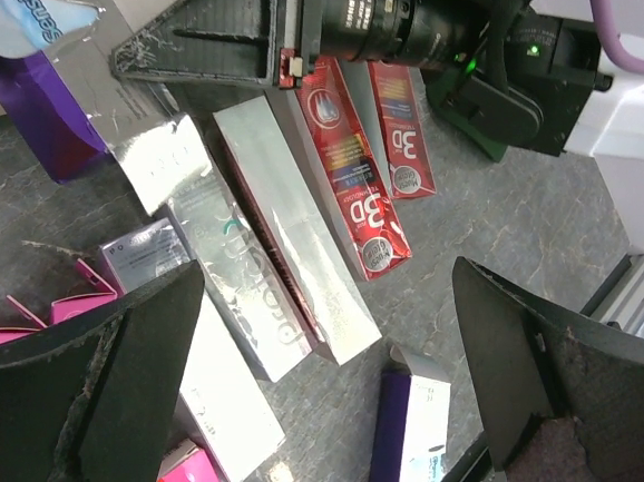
Based on the photo, the length of the silver toothpaste box seen at <294, 225> is estimated at 0.191 metres.
The breadth of the silver toothpaste box seen at <294, 225> is about 0.041 metres.
Of the red toothpaste box seen at <339, 139> and the silver toothpaste box seen at <294, 225>, the one with the larger depth is the red toothpaste box.
